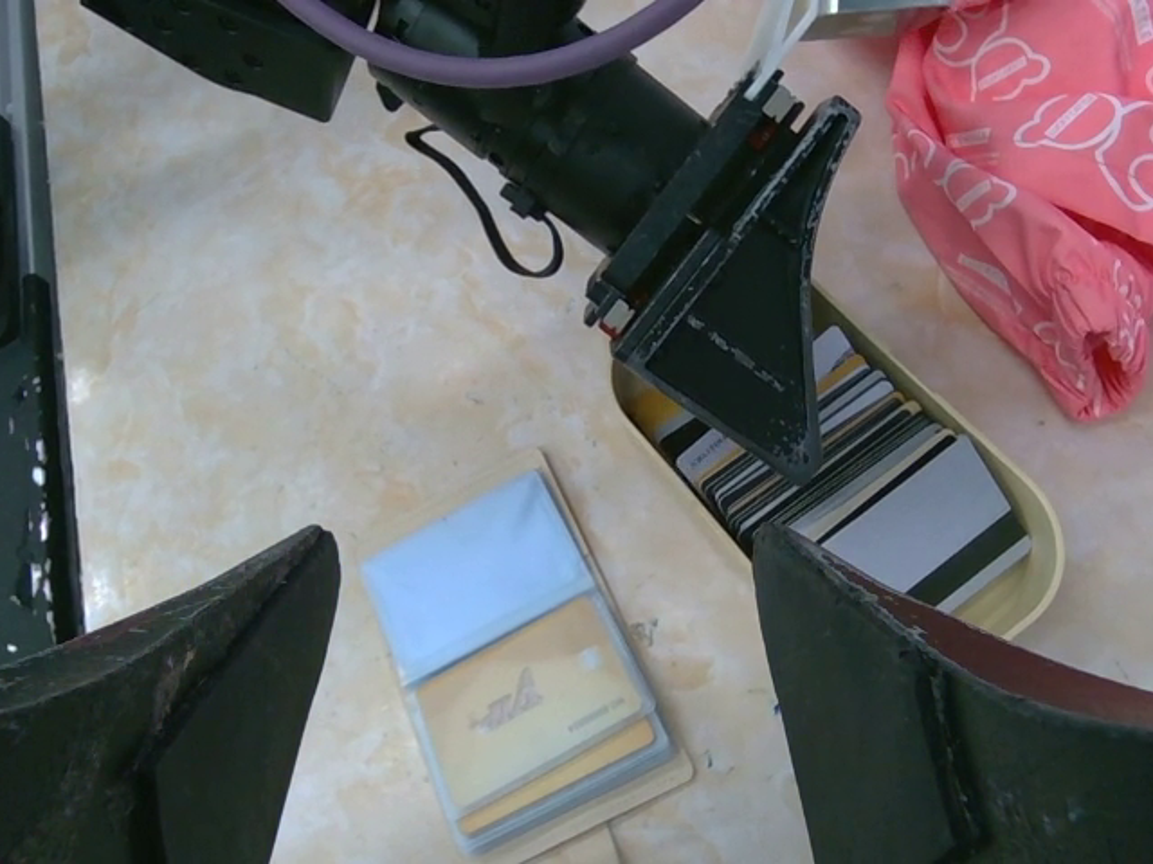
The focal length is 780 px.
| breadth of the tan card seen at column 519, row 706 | 54 millimeters. |
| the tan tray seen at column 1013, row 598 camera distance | 294 millimeters. |
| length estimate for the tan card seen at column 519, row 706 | 87 millimeters. |
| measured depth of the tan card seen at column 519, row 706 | 318 millimeters. |
